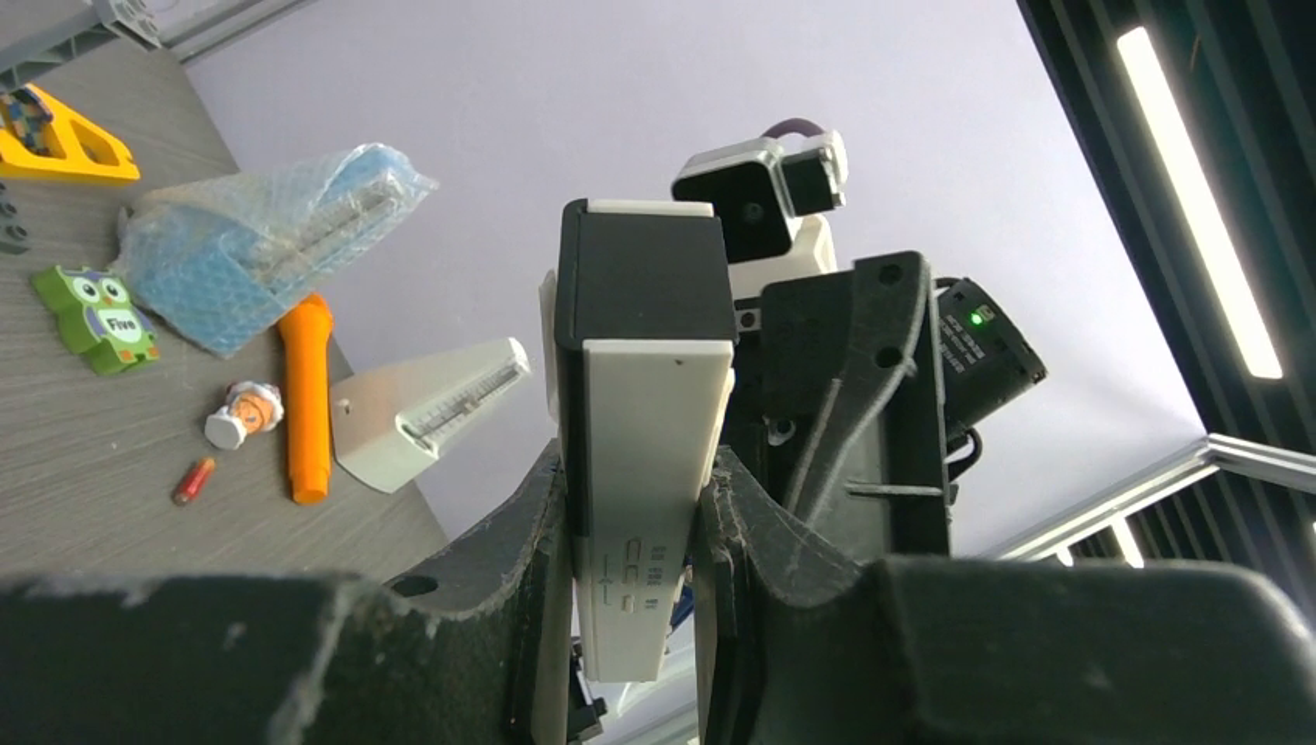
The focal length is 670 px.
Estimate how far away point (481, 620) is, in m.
0.051
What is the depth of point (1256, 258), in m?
1.946
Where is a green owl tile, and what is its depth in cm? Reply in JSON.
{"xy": [98, 320], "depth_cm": 42.1}
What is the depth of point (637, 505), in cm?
11.2
